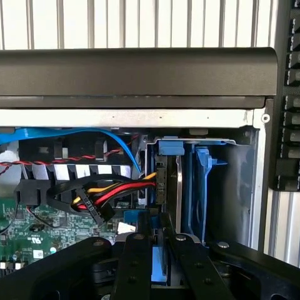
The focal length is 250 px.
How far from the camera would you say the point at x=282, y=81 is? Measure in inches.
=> 11.9 inches
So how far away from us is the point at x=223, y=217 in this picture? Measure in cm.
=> 21.5 centimetres
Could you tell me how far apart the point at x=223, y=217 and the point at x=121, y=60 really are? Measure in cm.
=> 15.4 centimetres
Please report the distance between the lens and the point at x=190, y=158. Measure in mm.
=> 204 millimetres
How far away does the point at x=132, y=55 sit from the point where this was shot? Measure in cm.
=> 14.6 centimetres
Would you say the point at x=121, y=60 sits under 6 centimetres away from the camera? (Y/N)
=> N
